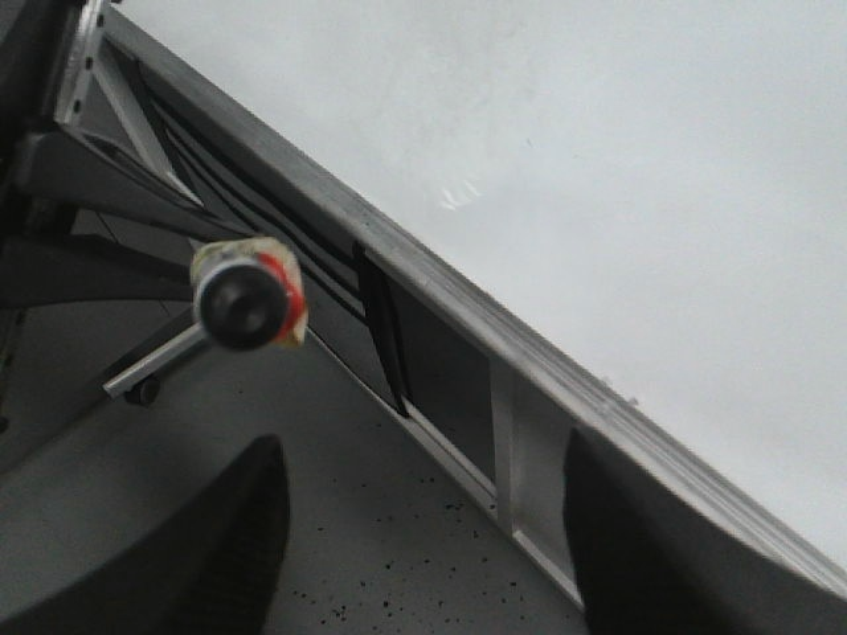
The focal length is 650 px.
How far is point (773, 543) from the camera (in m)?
0.221
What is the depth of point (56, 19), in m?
0.204
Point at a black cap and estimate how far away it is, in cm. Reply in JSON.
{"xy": [242, 300], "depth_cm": 14.5}
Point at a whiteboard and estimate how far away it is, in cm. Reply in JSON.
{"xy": [627, 166], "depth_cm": 26.1}
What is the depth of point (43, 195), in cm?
19.6
